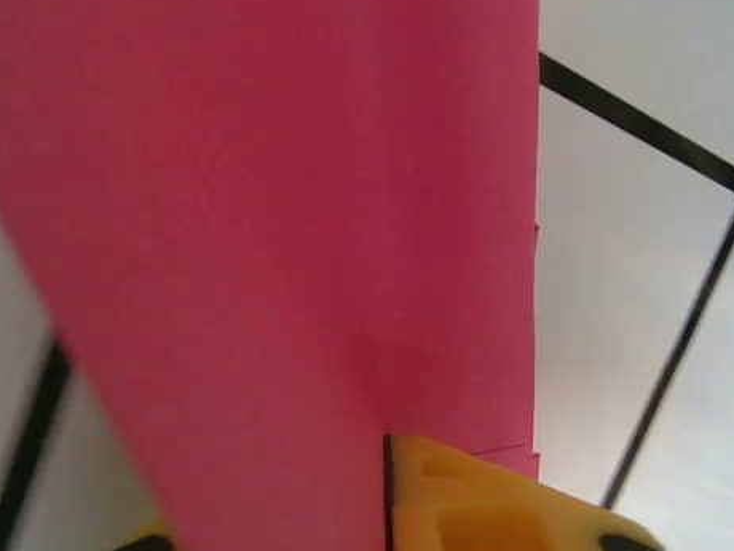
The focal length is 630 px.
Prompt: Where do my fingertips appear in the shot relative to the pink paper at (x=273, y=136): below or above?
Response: Below

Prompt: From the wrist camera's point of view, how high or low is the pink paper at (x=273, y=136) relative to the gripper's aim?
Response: 1.9 inches up

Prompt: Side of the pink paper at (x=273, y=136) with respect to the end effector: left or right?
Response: Left

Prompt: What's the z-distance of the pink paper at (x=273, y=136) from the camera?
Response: About 3.1 inches

